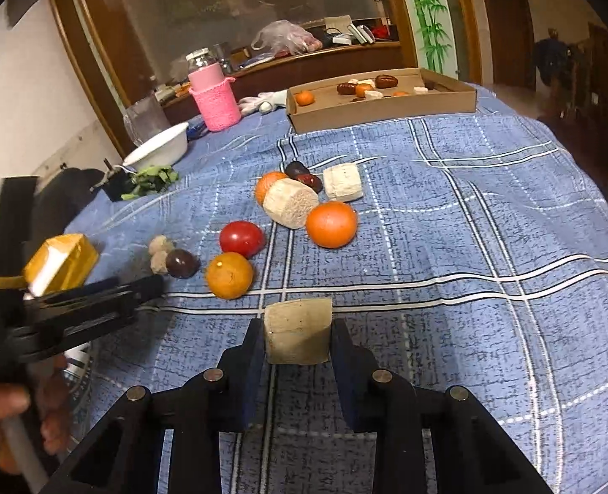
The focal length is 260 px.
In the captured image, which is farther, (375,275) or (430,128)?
(430,128)

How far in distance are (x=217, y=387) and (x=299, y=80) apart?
2.982ft

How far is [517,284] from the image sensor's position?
0.119m

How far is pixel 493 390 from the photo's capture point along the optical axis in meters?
0.087

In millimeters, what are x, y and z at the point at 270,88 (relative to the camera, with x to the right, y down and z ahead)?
(-111, -549, 772)

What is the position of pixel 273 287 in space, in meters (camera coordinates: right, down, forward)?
(-0.020, 0.027, 0.171)

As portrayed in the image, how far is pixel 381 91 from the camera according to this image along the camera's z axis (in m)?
0.422

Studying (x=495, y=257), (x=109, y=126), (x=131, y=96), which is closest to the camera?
(x=495, y=257)

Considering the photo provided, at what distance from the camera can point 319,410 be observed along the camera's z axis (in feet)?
0.354

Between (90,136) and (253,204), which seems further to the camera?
(90,136)

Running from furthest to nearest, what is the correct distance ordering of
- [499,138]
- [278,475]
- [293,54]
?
1. [293,54]
2. [499,138]
3. [278,475]

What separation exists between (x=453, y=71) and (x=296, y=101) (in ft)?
2.595

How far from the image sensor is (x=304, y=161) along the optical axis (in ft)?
0.903

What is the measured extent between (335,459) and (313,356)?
0.053 metres

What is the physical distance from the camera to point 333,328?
107mm

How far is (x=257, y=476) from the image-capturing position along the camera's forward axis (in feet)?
0.284

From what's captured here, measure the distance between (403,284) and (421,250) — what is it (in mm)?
28

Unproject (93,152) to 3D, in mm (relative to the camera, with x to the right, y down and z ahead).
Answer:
(-1265, -598, 1116)

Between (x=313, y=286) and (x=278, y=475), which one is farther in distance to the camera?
(x=313, y=286)

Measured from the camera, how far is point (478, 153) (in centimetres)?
22.1

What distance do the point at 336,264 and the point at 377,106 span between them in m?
0.259

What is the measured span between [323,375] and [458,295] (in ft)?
0.292

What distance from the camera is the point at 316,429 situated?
101 millimetres
